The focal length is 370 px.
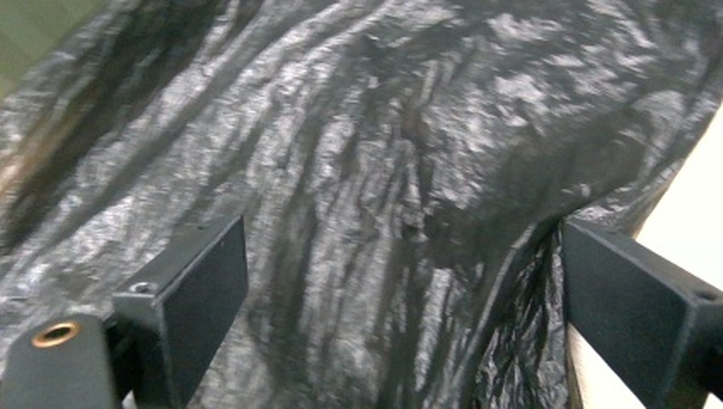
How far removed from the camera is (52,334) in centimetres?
5.5

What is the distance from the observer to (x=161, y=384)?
5.8 centimetres

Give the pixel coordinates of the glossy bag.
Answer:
[384, 196]

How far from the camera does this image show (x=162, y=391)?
0.191 ft

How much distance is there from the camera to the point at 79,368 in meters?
0.047
